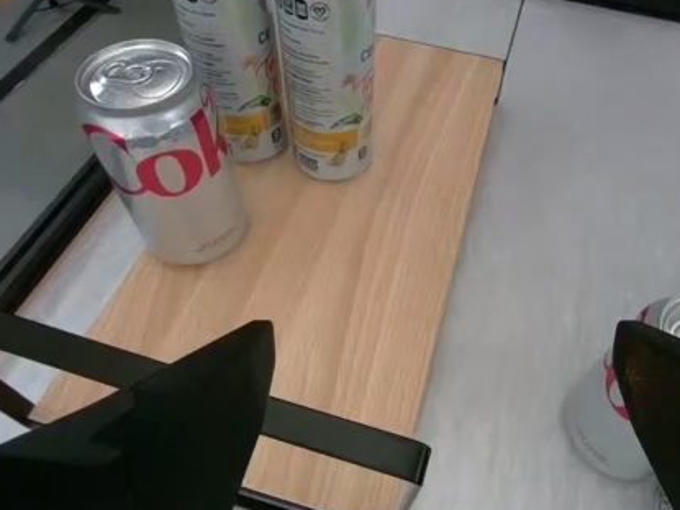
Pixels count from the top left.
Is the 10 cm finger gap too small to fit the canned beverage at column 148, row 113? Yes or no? No
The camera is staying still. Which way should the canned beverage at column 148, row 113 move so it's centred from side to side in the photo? Right
